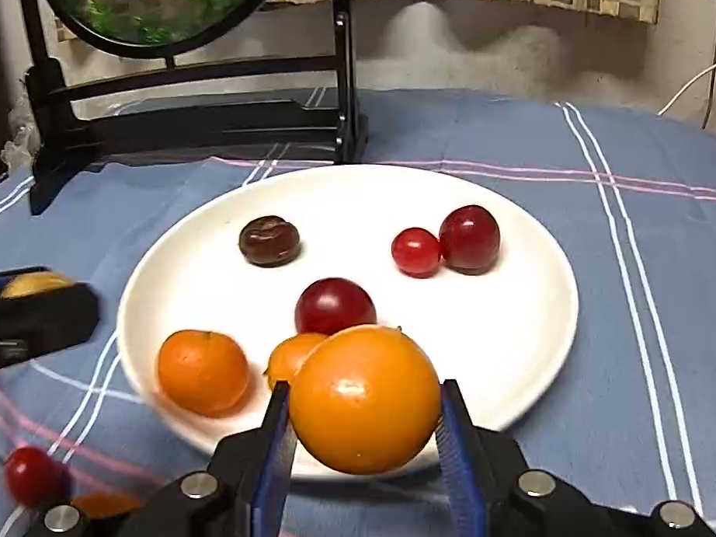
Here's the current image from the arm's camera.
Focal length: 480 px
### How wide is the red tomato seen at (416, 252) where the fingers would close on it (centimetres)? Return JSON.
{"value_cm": 3.0}

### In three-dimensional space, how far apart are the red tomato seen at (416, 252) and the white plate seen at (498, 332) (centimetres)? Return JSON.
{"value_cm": 7.0}

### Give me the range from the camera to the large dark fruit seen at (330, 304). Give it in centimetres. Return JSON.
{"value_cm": 22.7}

